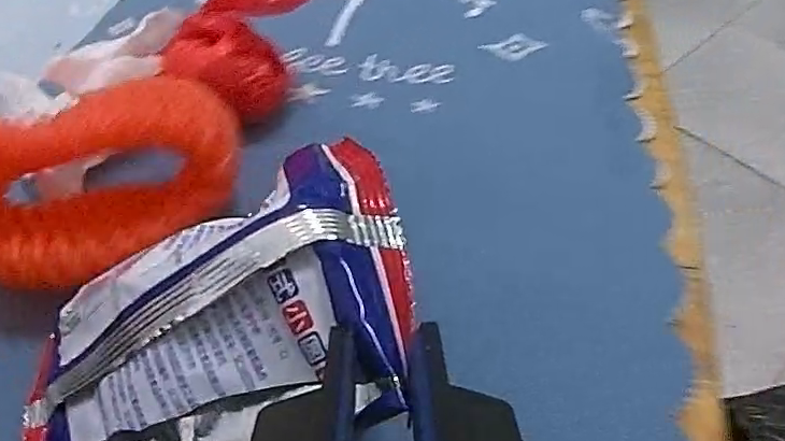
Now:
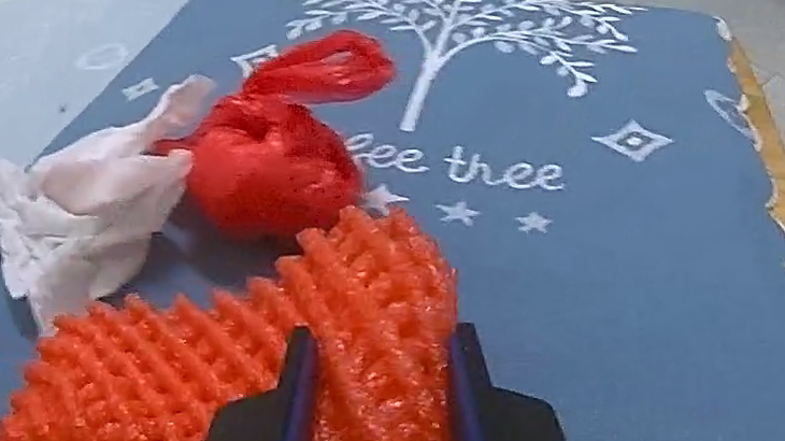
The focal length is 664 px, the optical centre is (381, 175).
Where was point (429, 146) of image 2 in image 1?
[349, 55]
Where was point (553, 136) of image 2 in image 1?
[448, 44]
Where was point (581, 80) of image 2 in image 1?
[479, 4]
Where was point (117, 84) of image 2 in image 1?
[103, 24]
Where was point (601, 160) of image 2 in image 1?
[486, 63]
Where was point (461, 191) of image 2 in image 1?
[371, 86]
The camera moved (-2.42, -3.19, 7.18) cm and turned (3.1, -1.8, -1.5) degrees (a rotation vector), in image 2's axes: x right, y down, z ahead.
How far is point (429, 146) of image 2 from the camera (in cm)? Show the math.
Same point in image 1: (349, 55)
Lens distortion: small
With the camera's turn undone = (349, 55) rotated by (-3.1, 1.8, 1.5) degrees = (373, 91)
Parallax in x = 373 - 429 = -56 px
Pixels from centre = 373 - 381 = -8 px
Depth = (focal length × move right - pixels from centre × move ahead) / parallax = (664 × (-2.42) - (-8) × 7.18) / (-56) = (-1606.88 - (-57.44)) / (-56) = -1549.44 / (-56) = 27.7 cm
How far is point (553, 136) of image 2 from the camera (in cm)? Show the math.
Same point in image 1: (448, 44)
Lens distortion: small
With the camera's turn undone = (448, 44) rotated by (-3.1, 1.8, 1.5) degrees = (471, 83)
Parallax in x = 471 - 553 = -82 px
Pixels from centre = 471 - 381 = 90 px
Depth = (focal length × move right - pixels from centre × move ahead) / parallax = (664 × (-2.42) - 90 × 7.18) / (-82) = (-1606.88 - 646.2) / (-82) = -2253.08 / (-82) = 27.5 cm
